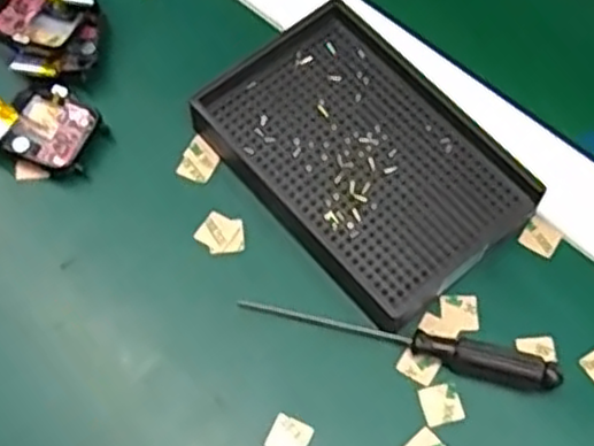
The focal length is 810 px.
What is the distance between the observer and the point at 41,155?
14.51 inches

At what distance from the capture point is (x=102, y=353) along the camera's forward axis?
0.336m

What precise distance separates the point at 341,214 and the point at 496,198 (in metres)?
0.068

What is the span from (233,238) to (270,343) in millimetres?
51

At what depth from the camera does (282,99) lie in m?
0.374

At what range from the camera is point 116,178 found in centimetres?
37.5

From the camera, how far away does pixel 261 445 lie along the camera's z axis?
12.64 inches

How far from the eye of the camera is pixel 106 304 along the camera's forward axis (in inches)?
13.55

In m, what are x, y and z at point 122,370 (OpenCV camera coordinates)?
(-0.072, 0.061, 0.333)

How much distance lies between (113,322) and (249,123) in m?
0.107

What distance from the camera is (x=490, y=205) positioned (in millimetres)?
352

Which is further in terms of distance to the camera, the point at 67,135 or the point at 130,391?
the point at 67,135

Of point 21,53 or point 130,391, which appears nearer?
point 130,391

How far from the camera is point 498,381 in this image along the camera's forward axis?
1.085ft

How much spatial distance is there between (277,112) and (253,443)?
14.7 cm

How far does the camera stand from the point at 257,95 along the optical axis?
37.5cm

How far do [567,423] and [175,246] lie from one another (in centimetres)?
18.1

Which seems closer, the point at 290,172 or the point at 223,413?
the point at 223,413

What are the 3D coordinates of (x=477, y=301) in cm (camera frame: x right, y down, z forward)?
(7.7, 3.4, 34.8)

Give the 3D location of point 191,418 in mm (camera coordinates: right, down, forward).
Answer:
(-43, 79, 325)

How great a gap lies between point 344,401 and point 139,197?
0.428 ft
